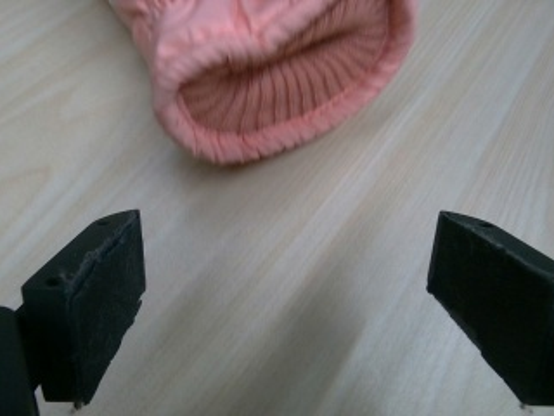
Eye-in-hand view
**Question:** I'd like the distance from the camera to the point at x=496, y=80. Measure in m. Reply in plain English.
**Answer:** I'd estimate 0.180 metres.

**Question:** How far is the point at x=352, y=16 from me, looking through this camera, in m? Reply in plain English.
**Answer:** The camera is 0.125 metres from the point at x=352, y=16.

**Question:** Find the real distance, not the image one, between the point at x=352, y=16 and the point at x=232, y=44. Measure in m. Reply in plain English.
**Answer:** Roughly 0.047 metres in a straight line.

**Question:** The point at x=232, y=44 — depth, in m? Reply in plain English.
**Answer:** I'd say 0.101 metres.

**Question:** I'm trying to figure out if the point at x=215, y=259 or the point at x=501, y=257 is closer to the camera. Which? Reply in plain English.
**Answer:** Looks like the point at x=501, y=257.

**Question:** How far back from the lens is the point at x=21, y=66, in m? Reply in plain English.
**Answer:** I'd say 0.151 metres.

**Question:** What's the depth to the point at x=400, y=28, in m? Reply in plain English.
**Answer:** The camera is 0.135 metres from the point at x=400, y=28.

